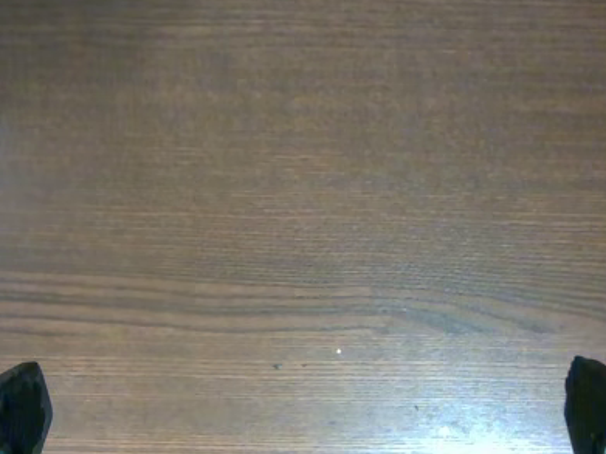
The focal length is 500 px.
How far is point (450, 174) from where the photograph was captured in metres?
0.30

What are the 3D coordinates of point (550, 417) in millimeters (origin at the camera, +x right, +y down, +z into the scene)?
(148, 114, 308)

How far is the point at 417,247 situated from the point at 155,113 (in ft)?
0.58

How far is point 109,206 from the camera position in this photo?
0.969 feet

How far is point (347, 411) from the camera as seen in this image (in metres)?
0.30

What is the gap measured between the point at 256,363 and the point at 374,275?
0.09 m

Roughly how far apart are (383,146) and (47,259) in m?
0.21

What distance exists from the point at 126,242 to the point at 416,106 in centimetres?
19.2

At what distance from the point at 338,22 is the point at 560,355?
242mm

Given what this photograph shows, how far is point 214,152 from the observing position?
29.8 centimetres

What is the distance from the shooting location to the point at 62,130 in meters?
0.29

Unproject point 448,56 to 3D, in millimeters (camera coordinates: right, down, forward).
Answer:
(89, -104, 304)

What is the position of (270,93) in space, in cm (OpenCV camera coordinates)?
(-2.0, -8.0, 30.0)

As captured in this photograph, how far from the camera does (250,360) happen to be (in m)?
0.30

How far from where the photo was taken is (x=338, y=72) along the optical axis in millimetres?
301

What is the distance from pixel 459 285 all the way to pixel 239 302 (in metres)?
0.13

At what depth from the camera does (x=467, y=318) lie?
305 mm

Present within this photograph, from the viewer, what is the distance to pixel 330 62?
0.30 meters
